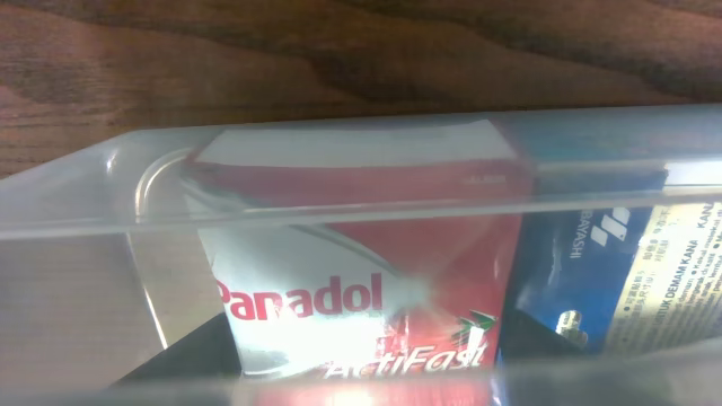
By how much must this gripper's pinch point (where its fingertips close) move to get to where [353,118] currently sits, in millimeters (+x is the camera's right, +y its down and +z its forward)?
(-2, -57, 7)

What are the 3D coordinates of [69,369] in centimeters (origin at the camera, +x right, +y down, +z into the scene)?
(-11.3, 6.4, 13.9)

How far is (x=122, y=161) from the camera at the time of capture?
104mm

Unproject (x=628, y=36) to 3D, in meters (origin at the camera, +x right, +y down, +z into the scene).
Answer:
(0.071, -0.045, 0.097)

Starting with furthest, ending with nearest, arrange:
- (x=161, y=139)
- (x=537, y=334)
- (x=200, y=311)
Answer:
(x=200, y=311), (x=161, y=139), (x=537, y=334)

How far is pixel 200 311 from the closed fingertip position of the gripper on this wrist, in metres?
0.066

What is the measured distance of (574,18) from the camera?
94mm

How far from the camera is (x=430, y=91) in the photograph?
3.96 inches

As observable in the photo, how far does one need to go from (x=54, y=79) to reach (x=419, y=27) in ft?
0.315

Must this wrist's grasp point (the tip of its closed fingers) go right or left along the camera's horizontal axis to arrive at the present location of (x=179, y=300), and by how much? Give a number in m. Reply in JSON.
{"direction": "left", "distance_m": 0.063}

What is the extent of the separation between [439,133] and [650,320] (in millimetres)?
84

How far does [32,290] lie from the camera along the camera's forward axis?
123mm

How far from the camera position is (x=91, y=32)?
9.1cm

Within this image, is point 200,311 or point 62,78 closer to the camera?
point 62,78

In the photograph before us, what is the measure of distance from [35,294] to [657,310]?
19.8cm

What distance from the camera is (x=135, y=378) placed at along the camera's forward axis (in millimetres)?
62

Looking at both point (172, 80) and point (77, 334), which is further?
point (77, 334)

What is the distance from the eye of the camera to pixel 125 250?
11.8cm

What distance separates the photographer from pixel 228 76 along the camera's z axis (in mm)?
96

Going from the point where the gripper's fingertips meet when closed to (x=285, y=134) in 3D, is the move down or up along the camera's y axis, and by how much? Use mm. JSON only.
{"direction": "up", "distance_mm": 52}

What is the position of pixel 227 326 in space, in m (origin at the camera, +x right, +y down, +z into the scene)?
(-0.034, 0.030, 0.089)

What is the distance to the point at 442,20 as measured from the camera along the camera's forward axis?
93mm

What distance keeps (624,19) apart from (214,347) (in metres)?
0.131

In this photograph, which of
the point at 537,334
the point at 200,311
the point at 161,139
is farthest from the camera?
the point at 200,311

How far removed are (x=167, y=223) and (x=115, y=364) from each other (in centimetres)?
7.0
